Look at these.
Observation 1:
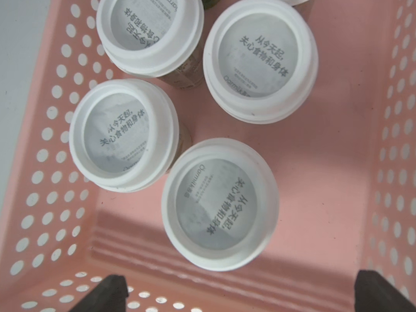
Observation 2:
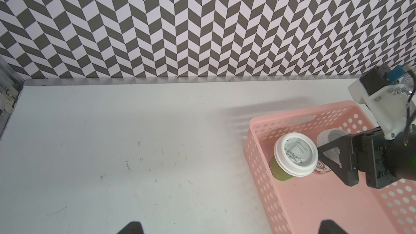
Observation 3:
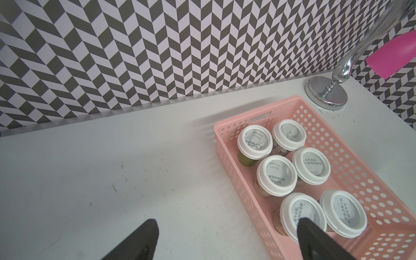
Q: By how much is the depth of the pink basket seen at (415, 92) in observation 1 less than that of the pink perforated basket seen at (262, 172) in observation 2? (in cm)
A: 13.6 cm.
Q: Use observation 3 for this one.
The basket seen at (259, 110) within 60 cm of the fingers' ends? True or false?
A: True.
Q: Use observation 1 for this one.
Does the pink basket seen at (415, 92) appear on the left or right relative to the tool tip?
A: Right.
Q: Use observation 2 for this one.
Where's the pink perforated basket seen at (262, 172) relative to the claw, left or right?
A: Right.
